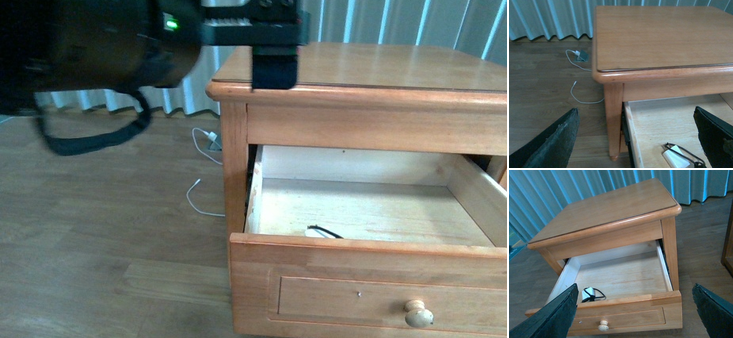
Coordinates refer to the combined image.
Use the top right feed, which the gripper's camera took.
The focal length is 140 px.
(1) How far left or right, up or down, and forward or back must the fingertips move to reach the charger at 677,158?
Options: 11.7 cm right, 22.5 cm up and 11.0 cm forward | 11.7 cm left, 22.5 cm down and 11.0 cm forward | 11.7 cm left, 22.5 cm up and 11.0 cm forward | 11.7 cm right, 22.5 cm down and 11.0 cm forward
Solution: 11.7 cm right, 22.5 cm down and 11.0 cm forward
